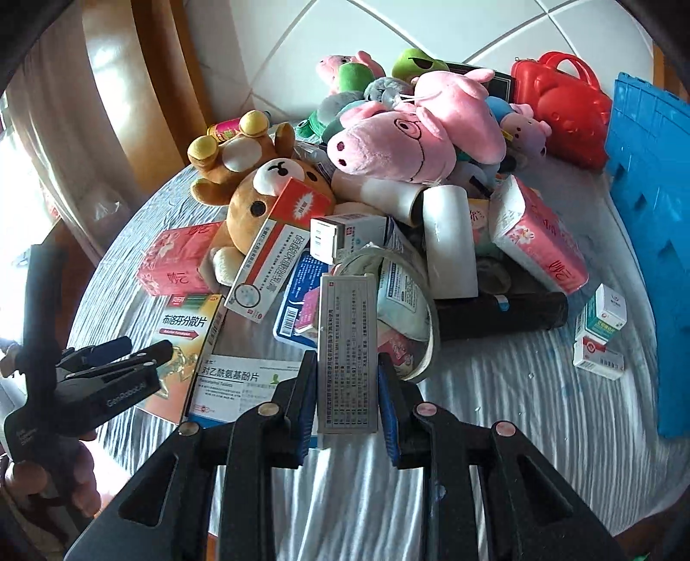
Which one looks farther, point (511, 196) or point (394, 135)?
point (511, 196)

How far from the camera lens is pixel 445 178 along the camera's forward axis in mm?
214

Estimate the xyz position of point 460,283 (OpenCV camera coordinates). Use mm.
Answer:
(97, -7, 207)

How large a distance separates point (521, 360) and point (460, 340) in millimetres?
63

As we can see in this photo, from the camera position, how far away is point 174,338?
23.1 cm

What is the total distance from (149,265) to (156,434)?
197 millimetres

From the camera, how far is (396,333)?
0.19 m

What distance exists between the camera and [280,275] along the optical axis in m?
0.23

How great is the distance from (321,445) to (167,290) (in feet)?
0.83

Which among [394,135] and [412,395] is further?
[394,135]

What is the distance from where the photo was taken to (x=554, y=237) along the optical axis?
0.595 ft

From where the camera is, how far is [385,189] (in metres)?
0.23

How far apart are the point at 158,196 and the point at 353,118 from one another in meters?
0.56

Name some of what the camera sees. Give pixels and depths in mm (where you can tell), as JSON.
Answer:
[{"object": "blue crate", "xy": [647, 242]}, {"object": "narrow grey medicine box", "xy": [348, 345], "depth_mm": 120}, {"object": "red case", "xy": [561, 108]}]

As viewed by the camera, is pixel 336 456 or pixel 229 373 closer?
pixel 336 456

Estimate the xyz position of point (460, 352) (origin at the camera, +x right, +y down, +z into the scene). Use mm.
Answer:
(100, 53, 210)

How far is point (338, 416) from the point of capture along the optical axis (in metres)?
0.11

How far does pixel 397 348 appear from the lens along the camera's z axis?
0.19 meters
